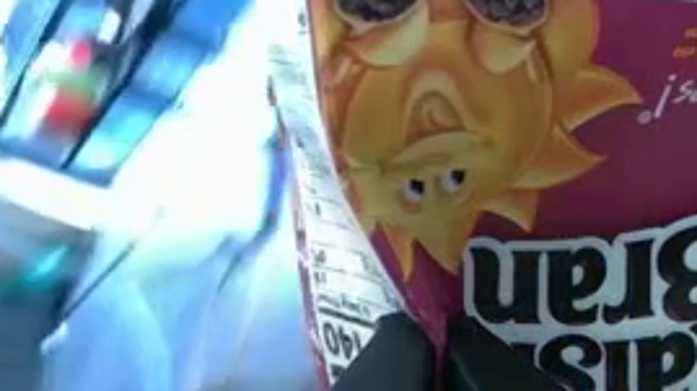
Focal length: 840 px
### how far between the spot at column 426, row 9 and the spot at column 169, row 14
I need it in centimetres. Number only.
235.1

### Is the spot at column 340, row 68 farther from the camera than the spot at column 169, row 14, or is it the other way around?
spot at column 169, row 14

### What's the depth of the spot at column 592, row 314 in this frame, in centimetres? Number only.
10.9

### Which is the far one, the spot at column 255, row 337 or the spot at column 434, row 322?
spot at column 255, row 337

